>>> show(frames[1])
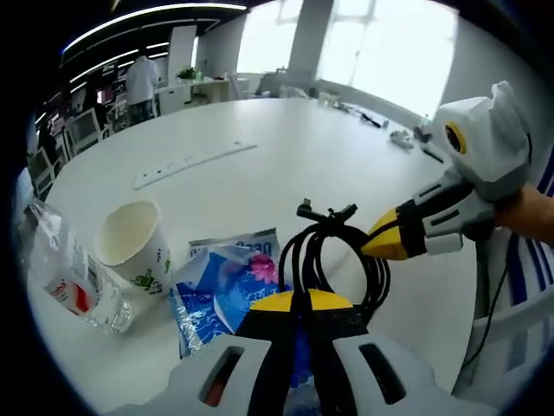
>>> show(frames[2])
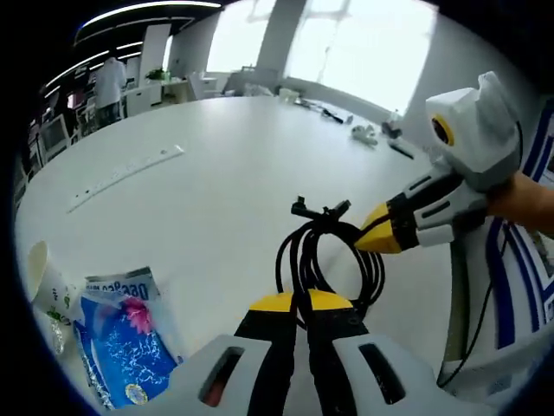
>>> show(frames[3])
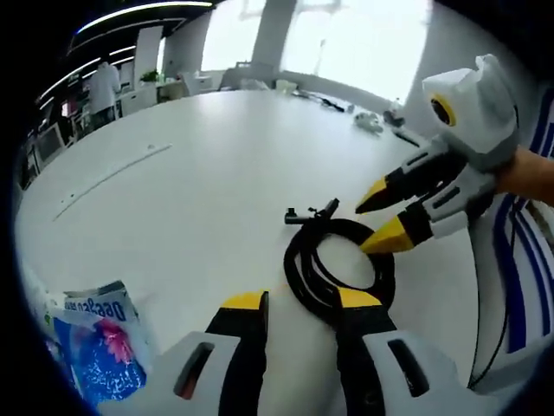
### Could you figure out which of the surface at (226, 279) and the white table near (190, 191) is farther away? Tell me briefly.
The white table near (190, 191), by depth.

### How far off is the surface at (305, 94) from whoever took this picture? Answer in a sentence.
It's 40.2 inches away.

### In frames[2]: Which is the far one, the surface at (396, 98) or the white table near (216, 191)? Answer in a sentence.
My answer is the surface at (396, 98).

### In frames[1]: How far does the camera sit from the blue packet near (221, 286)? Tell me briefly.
Roughly 5.4 inches from the viewpoint.

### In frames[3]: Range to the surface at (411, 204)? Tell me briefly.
Looks like 5.1 inches.

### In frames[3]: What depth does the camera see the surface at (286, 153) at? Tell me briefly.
About 12.2 inches from the camera.

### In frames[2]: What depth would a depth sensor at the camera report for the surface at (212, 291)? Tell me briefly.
6.0 inches.

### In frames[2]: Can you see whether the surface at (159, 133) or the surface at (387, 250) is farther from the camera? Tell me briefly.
Farther: the surface at (159, 133)

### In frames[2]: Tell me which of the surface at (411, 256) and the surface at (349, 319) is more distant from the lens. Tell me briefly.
Looks like the surface at (411, 256).

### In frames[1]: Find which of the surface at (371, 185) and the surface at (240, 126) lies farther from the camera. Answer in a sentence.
That would be the surface at (240, 126).

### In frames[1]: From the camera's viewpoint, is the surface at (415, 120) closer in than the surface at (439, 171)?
no

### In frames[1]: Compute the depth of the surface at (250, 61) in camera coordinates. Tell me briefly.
Close to 109.1 inches.

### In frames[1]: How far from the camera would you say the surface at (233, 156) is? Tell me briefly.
Close to 14.2 inches.

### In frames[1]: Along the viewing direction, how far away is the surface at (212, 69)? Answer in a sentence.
I'd estimate 140.7 inches.

